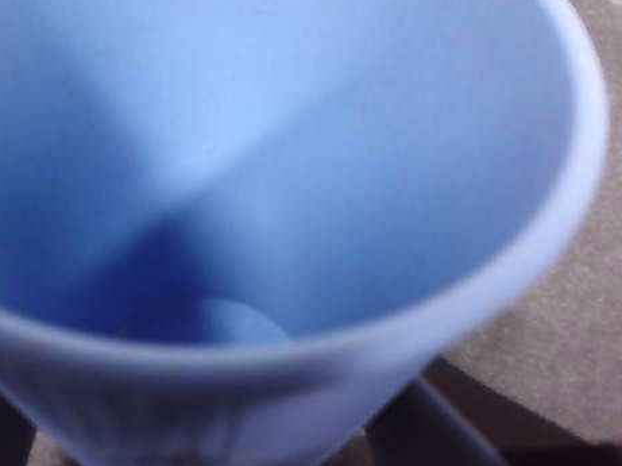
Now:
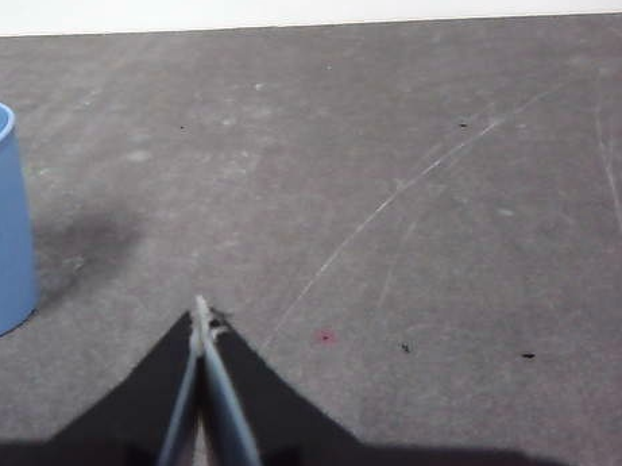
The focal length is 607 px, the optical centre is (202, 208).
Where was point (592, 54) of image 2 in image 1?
out of view
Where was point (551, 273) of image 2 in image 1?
out of view
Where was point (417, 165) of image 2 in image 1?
out of view
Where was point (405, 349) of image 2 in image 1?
out of view
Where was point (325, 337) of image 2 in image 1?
out of view
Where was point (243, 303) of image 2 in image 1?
out of view
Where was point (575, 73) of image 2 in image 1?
out of view
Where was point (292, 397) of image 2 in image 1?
on the gripper
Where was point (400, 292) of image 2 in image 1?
out of view
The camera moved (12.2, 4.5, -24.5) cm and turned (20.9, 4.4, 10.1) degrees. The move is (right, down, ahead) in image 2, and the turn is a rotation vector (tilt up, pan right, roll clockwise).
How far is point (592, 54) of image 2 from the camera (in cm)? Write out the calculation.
In image 1: out of view, so can't triangulate
Depth ≈ 55.1 cm
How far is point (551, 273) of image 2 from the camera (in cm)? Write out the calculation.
In image 1: out of view, so can't triangulate
Depth ≈ 31.5 cm
